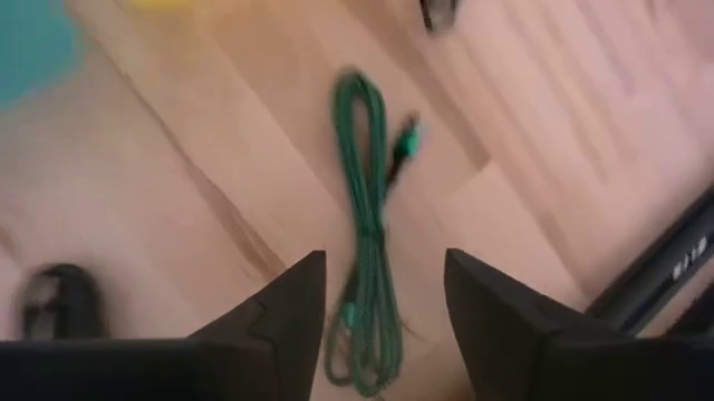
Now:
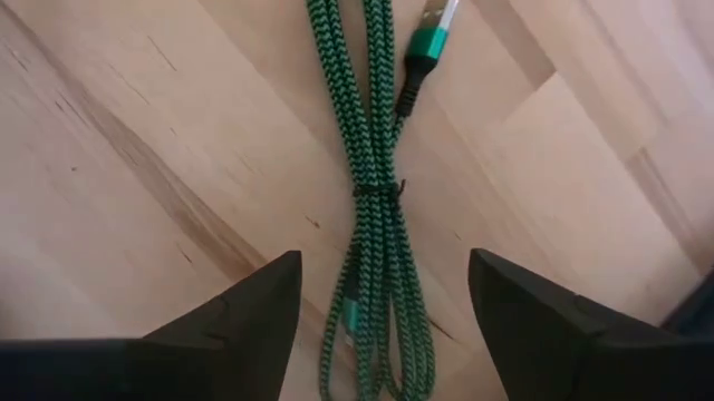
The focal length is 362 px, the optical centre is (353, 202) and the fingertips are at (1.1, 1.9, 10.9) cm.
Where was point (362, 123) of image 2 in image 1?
[363, 189]
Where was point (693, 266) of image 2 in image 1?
[583, 297]
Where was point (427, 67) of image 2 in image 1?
[407, 160]
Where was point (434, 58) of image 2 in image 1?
[412, 155]
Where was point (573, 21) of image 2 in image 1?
[505, 127]
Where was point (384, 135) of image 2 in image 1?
[377, 199]
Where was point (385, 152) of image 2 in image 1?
[378, 209]
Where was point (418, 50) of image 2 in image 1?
[402, 149]
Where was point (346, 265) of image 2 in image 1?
[348, 282]
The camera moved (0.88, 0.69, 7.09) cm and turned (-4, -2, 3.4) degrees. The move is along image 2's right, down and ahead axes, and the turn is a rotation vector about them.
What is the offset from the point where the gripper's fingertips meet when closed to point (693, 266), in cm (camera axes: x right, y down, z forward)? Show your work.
Same point in image 1: (583, 297)
Lens distortion: small
With the camera's turn undone = (583, 297) rotated by (4, 2, -3.4) degrees = (602, 258)
Shift in x = 602 - 693 = -91 px
Pixels from centre = 602 - 353 = 249 px
Depth = (focal length * move right - pixels from centre * move ahead) / shift = (362 * 0.88 - 249 * 7.09) / (-91) = (318.56 - 1765.41) / (-91) = -1446.85 / (-91) = 15.9 cm
Right of the camera: about 15.1 cm
Down from the camera: about 2.8 cm
From the fingertips = (right, down, depth) - fingertips = (15.1, 2.8, 15.9) - (1.1, 1.9, 10.9) = (14.0, 0.9, 5.0) cm
Would closing now pinch that exact spot? no
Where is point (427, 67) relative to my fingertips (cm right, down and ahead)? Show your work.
Same point in image 1: (407, 160)
Lens distortion: small
With the camera's turn undone = (407, 160) rotated by (4, 2, -3.4) degrees = (417, 130)
Shift in y = 130 - 67 = 63 px
Pixels from centre = 130 - 202 = -72 px
Depth = (focal length * move down - pixels from centre * move ahead) / shift = (362 * 0.69 - (-72) * 7.09) / 63 = (249.78 - (-510.48)) / 63 = 760.26 / 63 = 12.1 cm
Right of the camera = (x - centre x) * depth / focal length = (427 - 353) * 12.1 / 362 = 2.5 cm
Down from the camera = (y - centre y) * depth / focal length = (67 - 202) * 12.1 / 362 = -4.5 cm
From the fingertips = (right, down, depth) - fingertips = (2.5, -4.5, 12.1) - (1.1, 1.9, 10.9) = (1.4, -6.4, 1.2) cm
Would closing now pinch that exact spot? no
